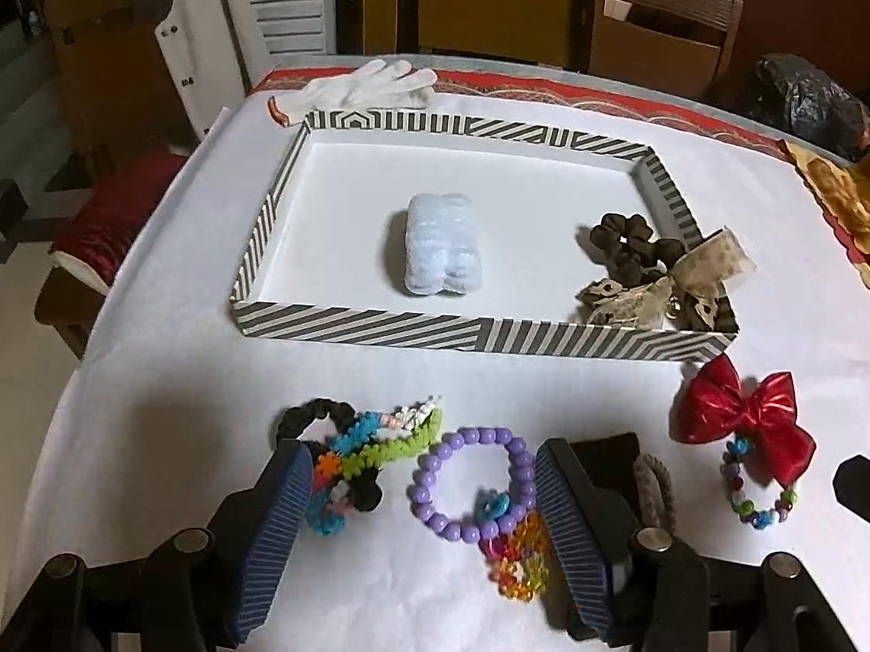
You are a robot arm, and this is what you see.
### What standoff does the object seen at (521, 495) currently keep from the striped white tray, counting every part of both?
51 mm

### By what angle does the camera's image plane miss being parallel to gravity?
54°

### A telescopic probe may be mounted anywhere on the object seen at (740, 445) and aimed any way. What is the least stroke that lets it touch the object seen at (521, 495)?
131 mm

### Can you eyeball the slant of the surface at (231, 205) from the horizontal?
0°

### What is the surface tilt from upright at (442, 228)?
79°

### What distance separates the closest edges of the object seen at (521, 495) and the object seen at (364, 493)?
16 mm

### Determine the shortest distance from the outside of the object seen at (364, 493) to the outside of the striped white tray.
78 mm

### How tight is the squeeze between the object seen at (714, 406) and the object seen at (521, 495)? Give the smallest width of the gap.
102 mm

